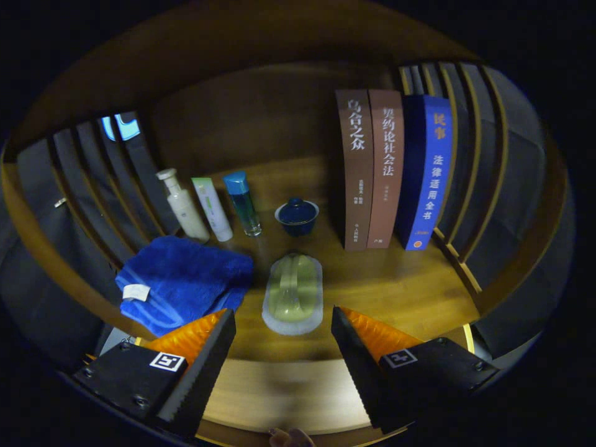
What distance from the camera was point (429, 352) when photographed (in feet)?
0.187

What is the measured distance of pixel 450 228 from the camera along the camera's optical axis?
0.823ft

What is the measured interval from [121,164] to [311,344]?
1.418 ft

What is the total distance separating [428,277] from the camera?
24.1cm

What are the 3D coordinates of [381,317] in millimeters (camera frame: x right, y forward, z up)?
(104, 206, -128)

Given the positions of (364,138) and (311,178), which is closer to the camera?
(364,138)

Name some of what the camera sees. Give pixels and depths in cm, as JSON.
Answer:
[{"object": "wooden countertop", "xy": [409, 292], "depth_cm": 22.9}, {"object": "blue towel", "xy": [185, 279], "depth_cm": 21.8}]

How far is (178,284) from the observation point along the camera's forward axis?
0.211m

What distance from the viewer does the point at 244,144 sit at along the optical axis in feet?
1.158

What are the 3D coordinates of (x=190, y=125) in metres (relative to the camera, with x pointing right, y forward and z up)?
(-0.207, 0.317, 0.227)

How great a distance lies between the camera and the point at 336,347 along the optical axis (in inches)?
7.23

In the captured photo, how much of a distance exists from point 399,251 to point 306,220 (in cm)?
16.3

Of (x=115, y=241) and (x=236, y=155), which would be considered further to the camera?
(x=236, y=155)

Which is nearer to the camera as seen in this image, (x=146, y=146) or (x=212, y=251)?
(x=212, y=251)

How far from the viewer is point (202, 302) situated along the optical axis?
197mm

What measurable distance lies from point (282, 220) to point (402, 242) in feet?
0.668

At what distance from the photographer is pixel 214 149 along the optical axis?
13.99 inches

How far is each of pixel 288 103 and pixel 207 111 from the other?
0.505 feet
